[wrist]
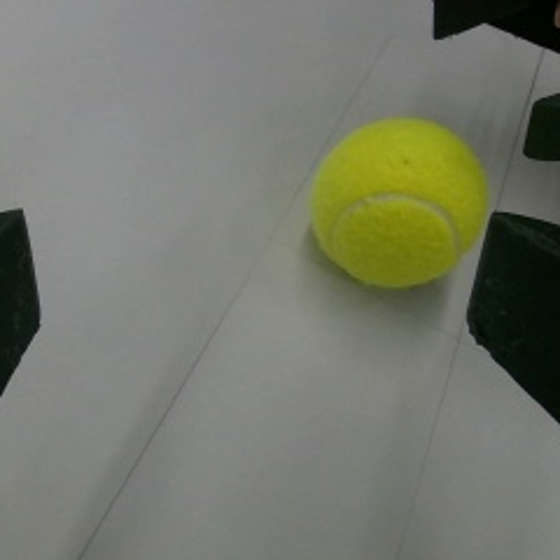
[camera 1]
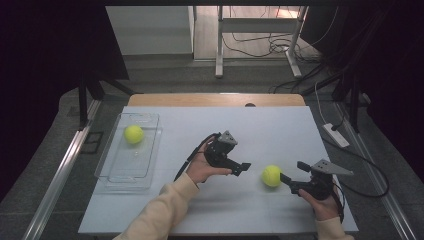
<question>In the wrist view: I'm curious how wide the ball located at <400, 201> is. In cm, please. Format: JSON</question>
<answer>{"estimate_cm": 6.4}</answer>
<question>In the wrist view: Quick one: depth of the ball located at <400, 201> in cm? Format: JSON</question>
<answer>{"estimate_cm": 17.5}</answer>
